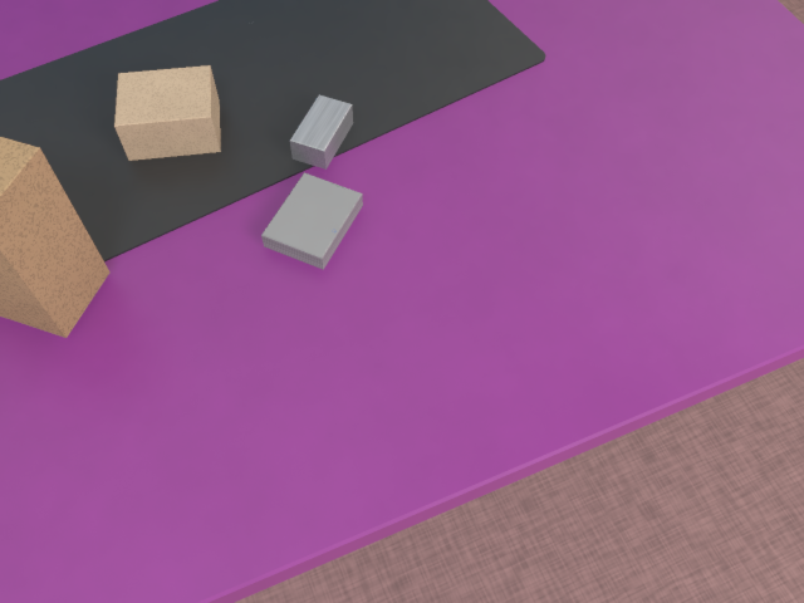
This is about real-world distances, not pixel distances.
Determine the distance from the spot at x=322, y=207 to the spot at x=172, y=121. 13.2 cm
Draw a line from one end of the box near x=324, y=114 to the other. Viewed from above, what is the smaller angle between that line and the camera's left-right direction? 69°
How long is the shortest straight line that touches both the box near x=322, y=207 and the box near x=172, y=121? 7.7 cm
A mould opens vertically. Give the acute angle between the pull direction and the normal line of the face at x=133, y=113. 0°
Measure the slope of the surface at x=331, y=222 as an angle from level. 0°
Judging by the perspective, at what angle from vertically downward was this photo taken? 32°
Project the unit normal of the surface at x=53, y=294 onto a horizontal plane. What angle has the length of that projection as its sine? 90°
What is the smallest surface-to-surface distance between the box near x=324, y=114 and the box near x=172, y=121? 5.8 cm
